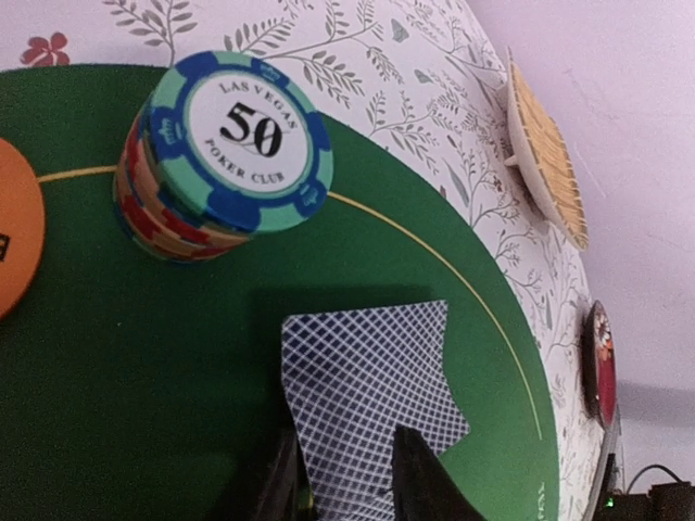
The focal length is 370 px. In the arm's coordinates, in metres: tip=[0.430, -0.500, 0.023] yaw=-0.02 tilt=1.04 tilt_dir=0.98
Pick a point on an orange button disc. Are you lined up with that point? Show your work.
Orange button disc: at (23, 216)
Going straight down, the gripper lands at: (345, 442)
Offset right in the picture ≈ -0.089 m
Offset up in the picture ≈ 0.045 m
Picture right, in the arm's axes = (cos(yaw), sin(yaw)) = (cos(-0.02), sin(-0.02)) = (1.000, -0.020)
Picture up, in the arm's axes = (-sin(yaw), cos(yaw)) = (0.020, 1.000)
Move = offset right × picture right + offset up × picture up = -0.089 × (1.000, -0.020) + 0.045 × (0.020, 1.000) = (-0.088, 0.047) m
Goal = tip + move = (0.430, -0.500) + (-0.088, 0.047) = (0.342, -0.453) m
Length of the move = √((-0.088)² + 0.047²) = 0.100 m
Lined up (within 0.02 m)? 0.100 ≥ 0.02, so no
